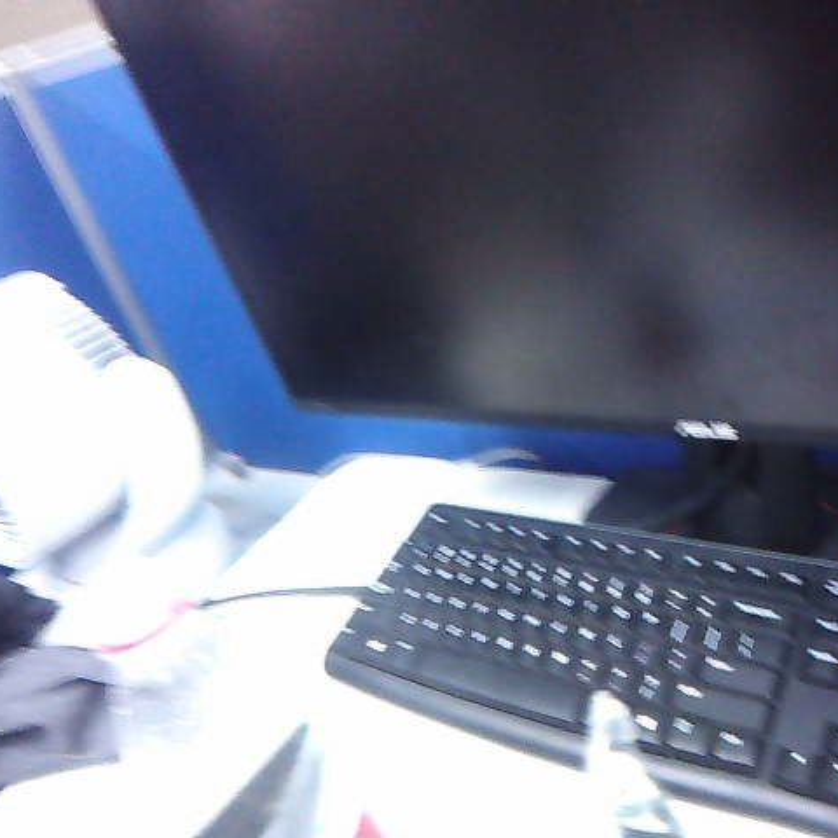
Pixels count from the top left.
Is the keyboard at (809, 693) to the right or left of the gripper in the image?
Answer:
right
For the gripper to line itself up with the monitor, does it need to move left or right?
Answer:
right
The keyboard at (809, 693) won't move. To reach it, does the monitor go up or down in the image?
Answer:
down
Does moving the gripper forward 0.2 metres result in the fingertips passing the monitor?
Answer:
No.
